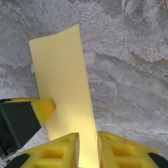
You point straight at the paper seen at 61,71 after moving 37 mm to the left and 5 mm up.
The remaining forward travel before the fingers are even with the paper seen at 61,71 is 119 mm.
